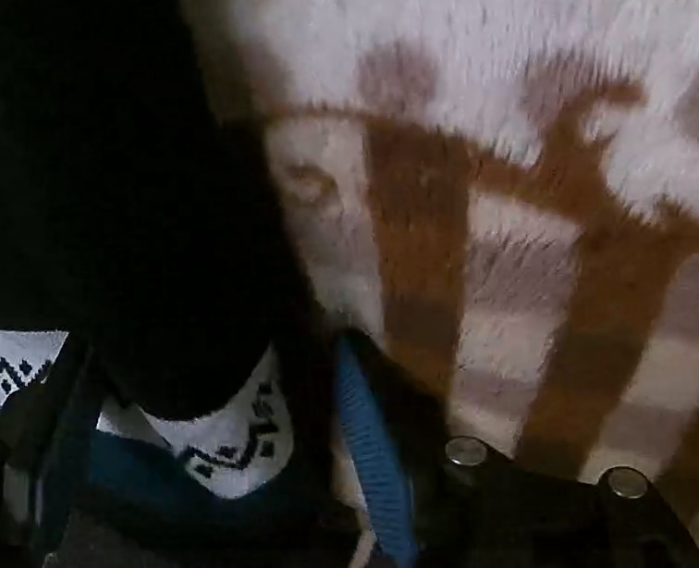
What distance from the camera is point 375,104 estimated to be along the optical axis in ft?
0.25

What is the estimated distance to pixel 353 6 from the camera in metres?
0.07

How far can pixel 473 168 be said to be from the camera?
7.9 cm

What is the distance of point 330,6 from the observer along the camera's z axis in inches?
2.75

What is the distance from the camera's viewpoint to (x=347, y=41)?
73mm

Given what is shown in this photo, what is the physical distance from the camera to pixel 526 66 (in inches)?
2.61

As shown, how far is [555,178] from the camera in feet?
0.25

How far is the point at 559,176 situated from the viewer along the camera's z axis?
0.246 feet

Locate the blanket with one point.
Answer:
[591, 10]
